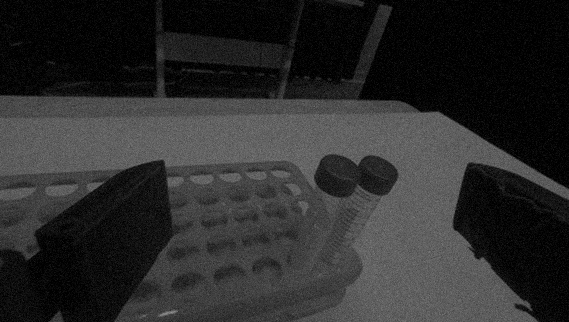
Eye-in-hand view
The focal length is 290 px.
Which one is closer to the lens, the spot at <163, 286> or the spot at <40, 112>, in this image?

the spot at <163, 286>

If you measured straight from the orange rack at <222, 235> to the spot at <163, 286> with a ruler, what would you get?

47 mm

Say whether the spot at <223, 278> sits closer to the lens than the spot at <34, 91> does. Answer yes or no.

yes

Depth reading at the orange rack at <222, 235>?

188 mm

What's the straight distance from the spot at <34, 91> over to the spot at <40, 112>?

1384 mm

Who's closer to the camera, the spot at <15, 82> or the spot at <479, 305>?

the spot at <479, 305>

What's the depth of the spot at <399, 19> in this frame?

1356 mm

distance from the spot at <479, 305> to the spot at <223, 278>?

221 mm

